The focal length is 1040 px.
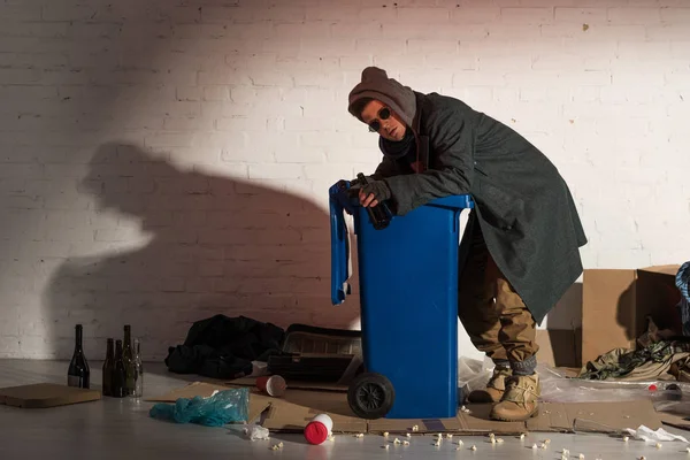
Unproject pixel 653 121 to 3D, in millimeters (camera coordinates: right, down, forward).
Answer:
(1645, -579, 5566)

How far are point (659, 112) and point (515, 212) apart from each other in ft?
6.35

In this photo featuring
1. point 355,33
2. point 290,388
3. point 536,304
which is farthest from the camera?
point 355,33

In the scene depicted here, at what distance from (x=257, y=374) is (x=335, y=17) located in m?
1.96

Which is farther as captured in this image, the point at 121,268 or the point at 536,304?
the point at 121,268

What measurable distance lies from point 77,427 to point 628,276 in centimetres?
291

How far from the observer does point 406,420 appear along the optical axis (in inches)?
158

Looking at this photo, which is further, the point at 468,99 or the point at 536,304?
the point at 468,99

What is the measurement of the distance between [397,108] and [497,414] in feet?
4.00

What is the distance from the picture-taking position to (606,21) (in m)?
5.54

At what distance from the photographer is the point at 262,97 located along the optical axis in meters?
5.70

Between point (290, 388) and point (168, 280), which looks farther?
point (168, 280)

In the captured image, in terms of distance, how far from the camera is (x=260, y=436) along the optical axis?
371 centimetres

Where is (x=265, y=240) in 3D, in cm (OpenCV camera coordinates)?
(-44, 6, 573)

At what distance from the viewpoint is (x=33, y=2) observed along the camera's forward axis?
5.79 meters

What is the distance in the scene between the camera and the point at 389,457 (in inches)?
136

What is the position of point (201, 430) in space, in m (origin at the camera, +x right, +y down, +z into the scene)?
(-0.53, 0.74, 3.88)

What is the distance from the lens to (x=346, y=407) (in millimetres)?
4258

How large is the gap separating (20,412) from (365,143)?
7.72 ft

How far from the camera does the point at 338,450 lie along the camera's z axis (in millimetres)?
3566

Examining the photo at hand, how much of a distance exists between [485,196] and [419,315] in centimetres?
53

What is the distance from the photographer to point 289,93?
5684 mm

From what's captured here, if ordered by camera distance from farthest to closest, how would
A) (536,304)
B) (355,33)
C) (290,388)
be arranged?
(355,33) > (290,388) > (536,304)
